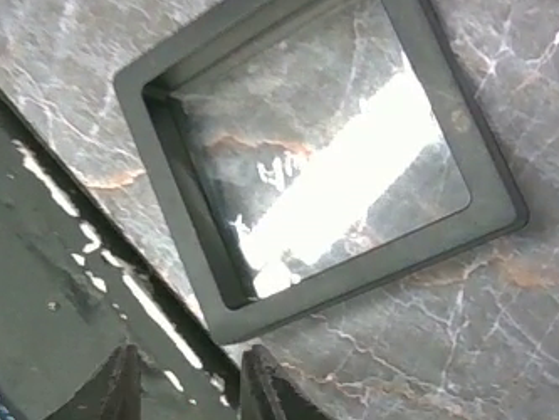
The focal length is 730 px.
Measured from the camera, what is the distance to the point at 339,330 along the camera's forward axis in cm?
17.0

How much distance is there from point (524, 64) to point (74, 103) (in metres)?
0.11

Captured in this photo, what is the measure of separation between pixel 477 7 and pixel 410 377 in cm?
8.1

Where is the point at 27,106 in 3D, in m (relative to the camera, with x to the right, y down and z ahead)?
(-0.072, -0.029, 0.204)

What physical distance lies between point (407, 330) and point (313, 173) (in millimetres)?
42

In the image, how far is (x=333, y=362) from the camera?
0.560 feet

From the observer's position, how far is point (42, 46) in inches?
7.97

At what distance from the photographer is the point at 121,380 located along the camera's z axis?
11.7cm

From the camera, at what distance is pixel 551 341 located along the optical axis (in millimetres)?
155

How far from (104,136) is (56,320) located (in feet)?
0.17

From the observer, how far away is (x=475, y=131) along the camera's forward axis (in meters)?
0.14

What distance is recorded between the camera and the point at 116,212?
0.19 meters

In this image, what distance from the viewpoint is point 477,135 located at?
5.64 inches

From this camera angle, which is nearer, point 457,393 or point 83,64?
point 457,393

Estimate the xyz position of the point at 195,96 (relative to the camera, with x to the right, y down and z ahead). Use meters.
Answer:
(-0.022, -0.028, 0.185)

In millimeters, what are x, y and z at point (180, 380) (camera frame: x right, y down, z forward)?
(-26, 44, 183)

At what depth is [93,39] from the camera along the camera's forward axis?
197 millimetres

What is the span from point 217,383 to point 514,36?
10.4cm

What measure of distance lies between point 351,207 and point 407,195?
13mm
